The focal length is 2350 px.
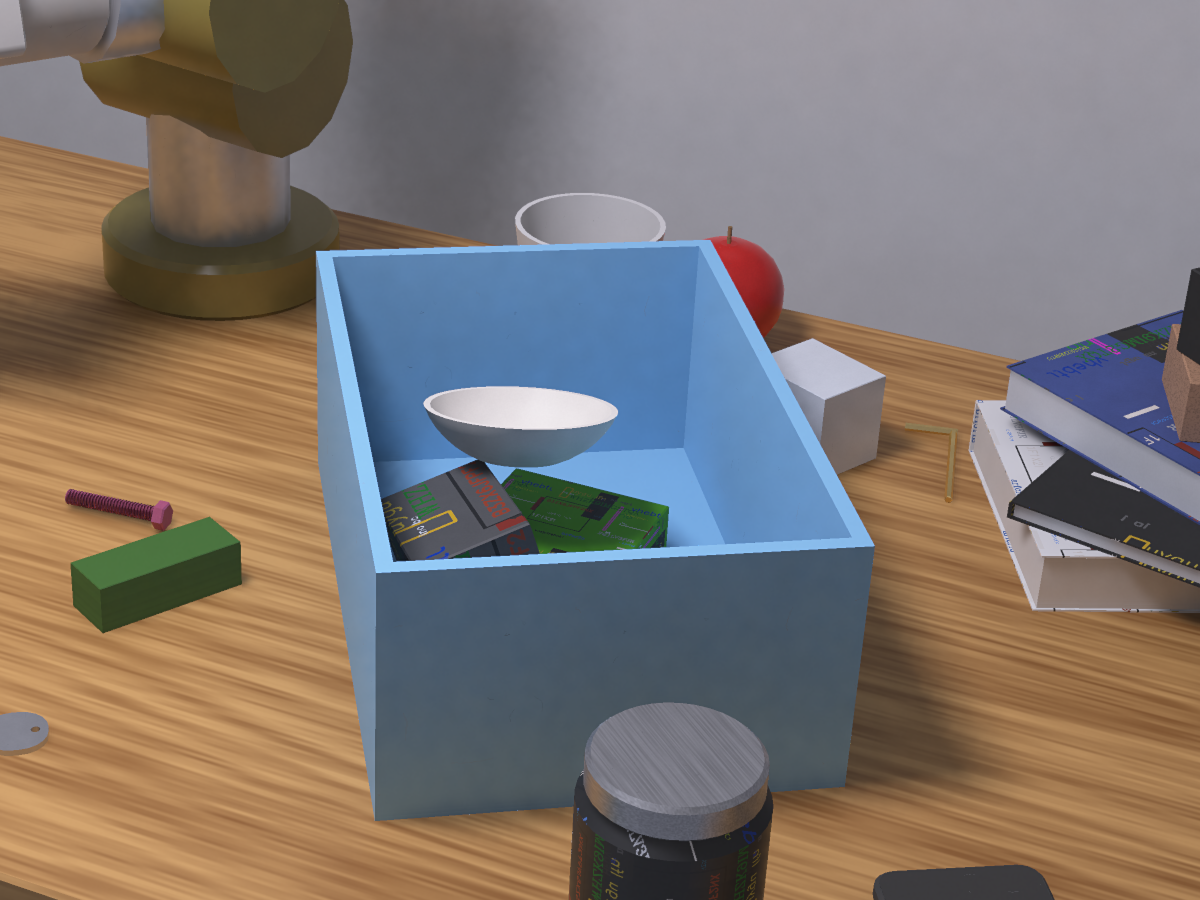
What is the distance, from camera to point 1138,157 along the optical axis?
1551mm

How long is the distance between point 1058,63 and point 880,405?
41.2 centimetres

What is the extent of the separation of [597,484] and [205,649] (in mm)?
239

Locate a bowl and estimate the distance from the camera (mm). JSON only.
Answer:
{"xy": [520, 414], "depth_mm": 1130}

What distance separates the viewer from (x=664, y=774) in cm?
83.2

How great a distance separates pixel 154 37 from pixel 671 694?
451 millimetres

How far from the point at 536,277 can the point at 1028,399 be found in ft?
0.85

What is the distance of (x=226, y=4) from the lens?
3.800 ft

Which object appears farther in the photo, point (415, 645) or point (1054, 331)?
point (1054, 331)

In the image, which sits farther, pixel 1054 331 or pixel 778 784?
pixel 1054 331

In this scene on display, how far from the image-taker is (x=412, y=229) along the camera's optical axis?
1.49 m

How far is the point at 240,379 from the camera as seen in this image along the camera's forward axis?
1.30 metres

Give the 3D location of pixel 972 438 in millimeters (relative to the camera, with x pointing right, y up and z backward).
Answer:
(200, 6, -1263)

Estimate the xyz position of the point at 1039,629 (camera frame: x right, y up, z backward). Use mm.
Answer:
(209, -85, -1117)

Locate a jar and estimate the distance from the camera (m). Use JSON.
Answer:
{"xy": [671, 808], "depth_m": 0.816}

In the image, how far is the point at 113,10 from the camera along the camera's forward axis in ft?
3.77

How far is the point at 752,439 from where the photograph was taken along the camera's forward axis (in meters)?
1.10

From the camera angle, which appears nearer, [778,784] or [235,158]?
[778,784]

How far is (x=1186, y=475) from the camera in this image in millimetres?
1130
